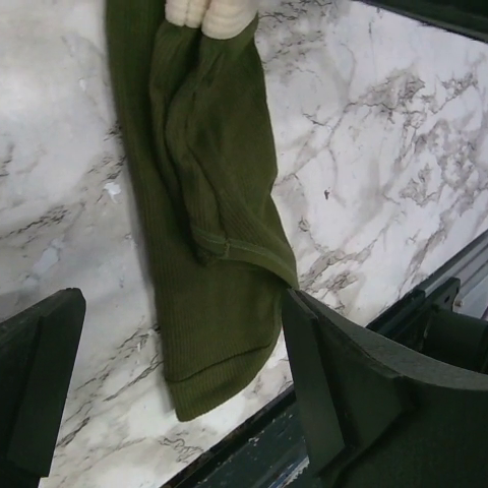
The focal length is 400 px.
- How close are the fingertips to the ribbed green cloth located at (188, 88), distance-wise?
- 3.4 inches
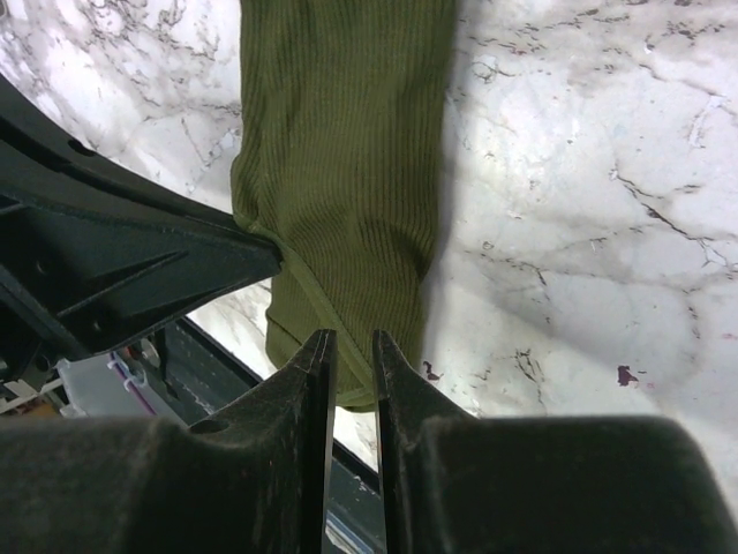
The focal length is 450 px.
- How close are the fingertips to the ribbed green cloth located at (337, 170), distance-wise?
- 2.4 inches
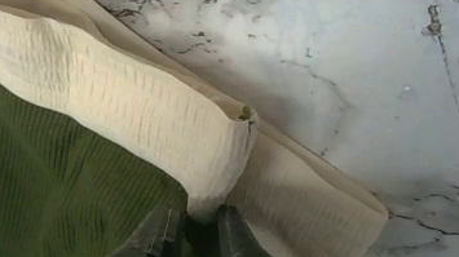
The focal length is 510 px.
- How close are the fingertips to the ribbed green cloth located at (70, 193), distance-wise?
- 2.9 inches
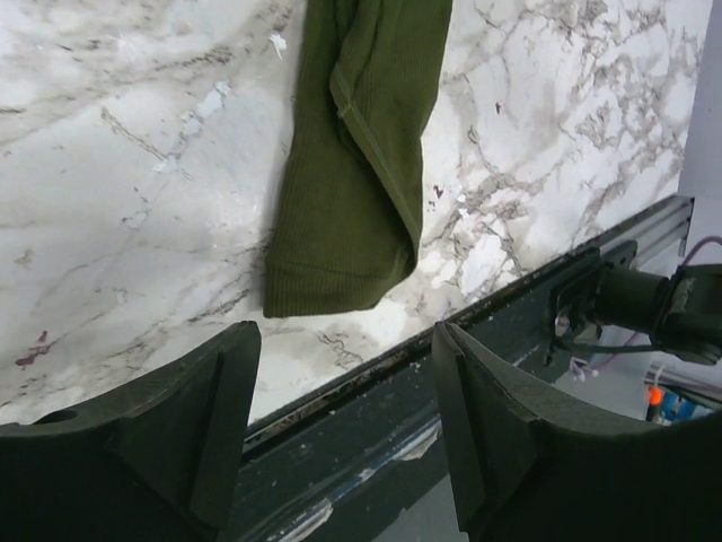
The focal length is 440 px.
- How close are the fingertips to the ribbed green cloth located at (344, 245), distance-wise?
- 3.4 inches
